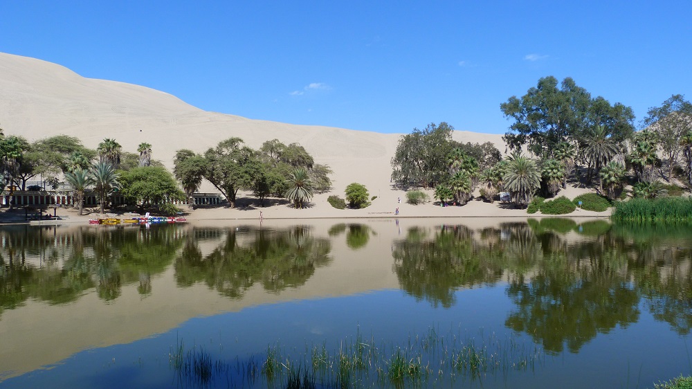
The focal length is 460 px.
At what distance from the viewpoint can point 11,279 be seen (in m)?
18.2

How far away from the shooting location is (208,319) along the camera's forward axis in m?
12.4

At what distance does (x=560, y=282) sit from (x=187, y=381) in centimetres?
1328

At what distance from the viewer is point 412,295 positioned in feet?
49.7

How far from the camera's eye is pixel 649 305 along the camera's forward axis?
1327 centimetres

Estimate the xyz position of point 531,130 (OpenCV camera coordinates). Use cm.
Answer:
(2960, -1020, 7306)

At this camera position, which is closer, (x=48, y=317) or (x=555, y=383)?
(x=555, y=383)

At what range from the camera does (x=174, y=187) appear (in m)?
59.6

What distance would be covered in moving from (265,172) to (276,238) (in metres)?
30.1

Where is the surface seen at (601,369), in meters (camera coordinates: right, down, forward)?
(4.88, 3.35, 8.75)

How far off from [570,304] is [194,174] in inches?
2236

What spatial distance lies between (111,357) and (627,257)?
22532 millimetres

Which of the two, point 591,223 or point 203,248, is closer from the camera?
point 203,248

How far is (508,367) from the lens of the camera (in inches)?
354

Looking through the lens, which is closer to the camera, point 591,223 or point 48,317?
point 48,317

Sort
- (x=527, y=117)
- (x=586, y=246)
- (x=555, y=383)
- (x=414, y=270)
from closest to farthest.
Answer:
1. (x=555, y=383)
2. (x=414, y=270)
3. (x=586, y=246)
4. (x=527, y=117)

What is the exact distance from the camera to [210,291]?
15930mm

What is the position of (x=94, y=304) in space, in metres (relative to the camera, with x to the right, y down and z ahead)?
(-7.71, 3.38, 14.06)

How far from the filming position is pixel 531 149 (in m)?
72.4

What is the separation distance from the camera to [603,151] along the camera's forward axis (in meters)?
62.2

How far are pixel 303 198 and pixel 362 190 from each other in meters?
8.75

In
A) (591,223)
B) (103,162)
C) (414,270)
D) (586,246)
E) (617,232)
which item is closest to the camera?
(414,270)

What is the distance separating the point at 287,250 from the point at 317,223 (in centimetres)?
2639
